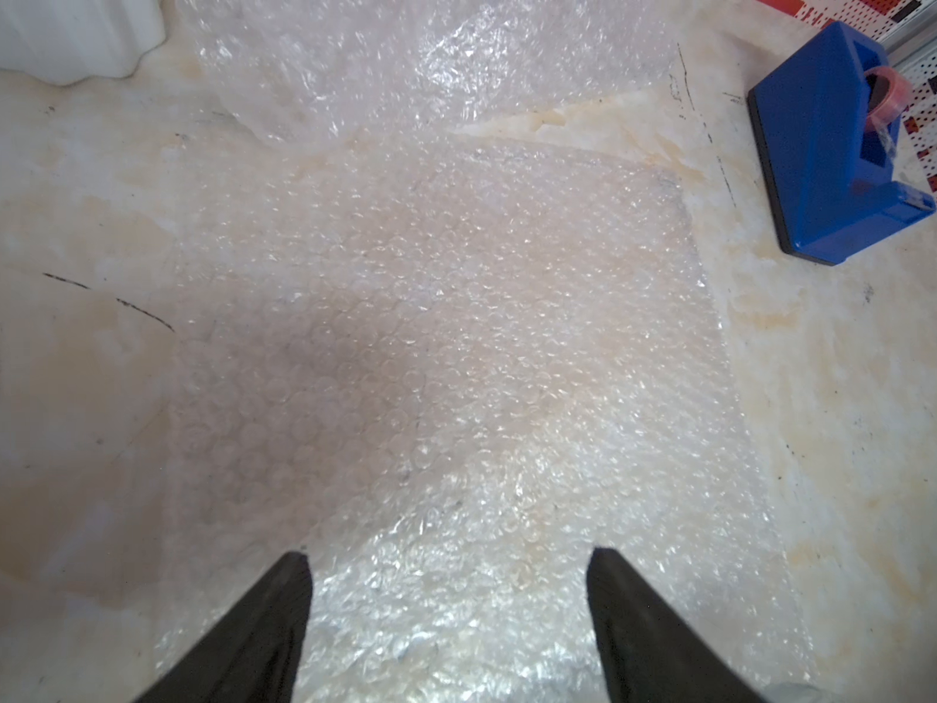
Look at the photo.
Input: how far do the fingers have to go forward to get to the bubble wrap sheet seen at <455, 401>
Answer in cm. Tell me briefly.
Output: 8.9 cm in the pointing direction.
